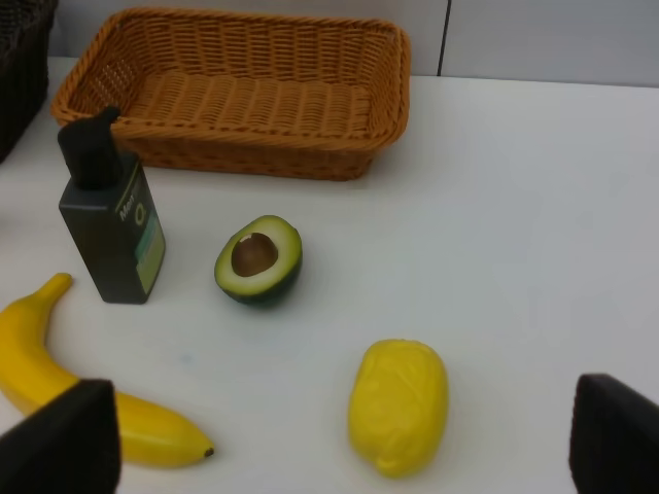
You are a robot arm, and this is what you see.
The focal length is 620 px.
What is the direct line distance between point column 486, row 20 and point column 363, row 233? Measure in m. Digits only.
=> 0.265
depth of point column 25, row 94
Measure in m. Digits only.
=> 0.580
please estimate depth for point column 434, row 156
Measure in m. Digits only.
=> 0.579
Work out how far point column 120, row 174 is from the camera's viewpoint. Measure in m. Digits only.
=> 0.405
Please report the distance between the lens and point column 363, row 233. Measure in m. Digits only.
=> 0.513
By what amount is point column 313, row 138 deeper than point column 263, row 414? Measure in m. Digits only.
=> 0.083
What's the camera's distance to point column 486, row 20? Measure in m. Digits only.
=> 0.613
